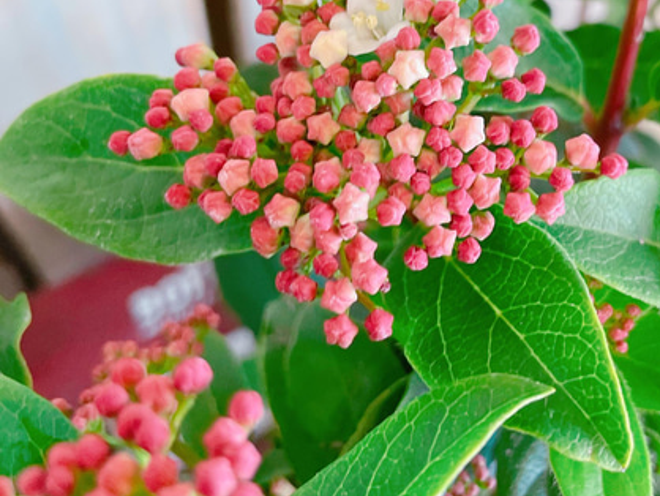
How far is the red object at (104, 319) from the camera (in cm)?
35.8
